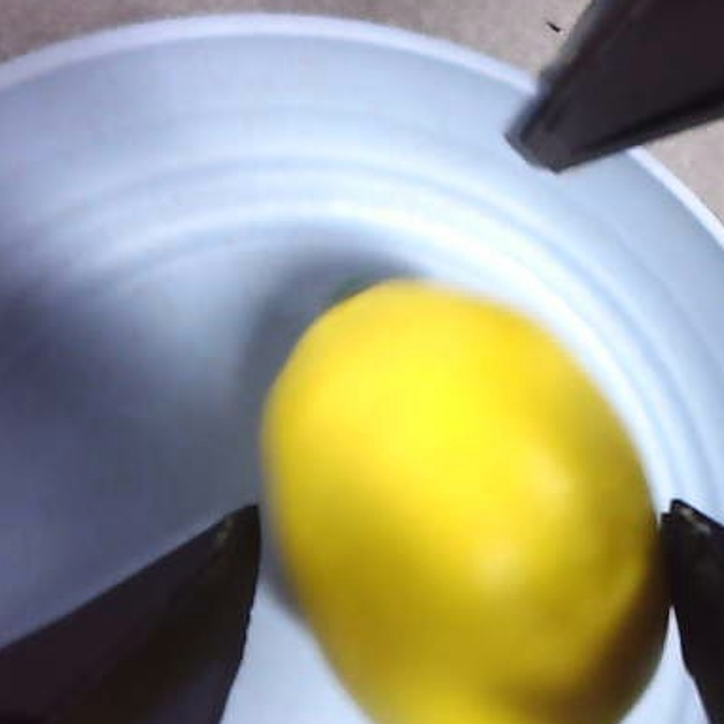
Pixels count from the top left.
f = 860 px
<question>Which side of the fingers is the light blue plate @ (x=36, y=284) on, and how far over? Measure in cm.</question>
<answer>Close to 9.6 centimetres to the left.</answer>
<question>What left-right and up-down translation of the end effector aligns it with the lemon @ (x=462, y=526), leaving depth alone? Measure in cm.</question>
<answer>0.0 centimetres to the left and 1.0 centimetres up should do it.</answer>
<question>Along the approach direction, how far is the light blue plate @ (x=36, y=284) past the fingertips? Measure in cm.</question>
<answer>7.2 centimetres along the approach axis.</answer>
